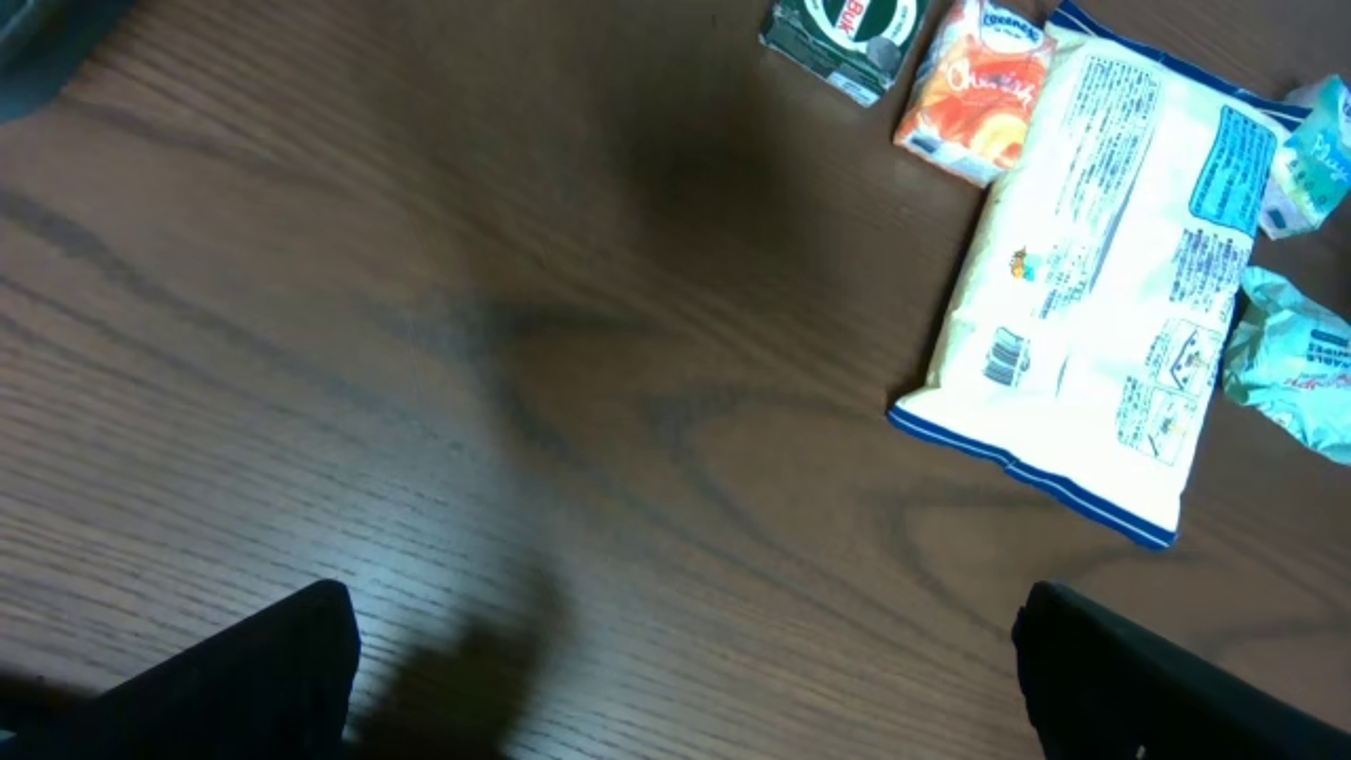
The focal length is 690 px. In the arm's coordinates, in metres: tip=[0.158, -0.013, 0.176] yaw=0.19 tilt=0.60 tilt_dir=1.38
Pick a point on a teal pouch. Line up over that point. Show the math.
Teal pouch: pixel (1288, 355)
Spot straight below the gripper: (561, 504)
Offset right in the image ≈ 0.340 m
Offset up in the image ≈ 0.070 m
Image right, in the arm's axes = (cos(yaw), sin(yaw)) = (cos(0.19), sin(0.19)) = (0.982, 0.189)
Image up, in the arm's axes = (-sin(yaw), cos(yaw)) = (-0.189, 0.982)
Move = offset right * image right + offset up * image up = 0.340 * (0.982, 0.189) + 0.070 * (-0.189, 0.982) = (0.321, 0.133) m
Goal = tip + move = (0.158, -0.013) + (0.321, 0.133) = (0.479, 0.120) m
Length of the move = sqrt(0.321^2 + 0.133^2) = 0.347 m
Lined up before the move (within 0.02 m)? 0.347 >= 0.02, so no
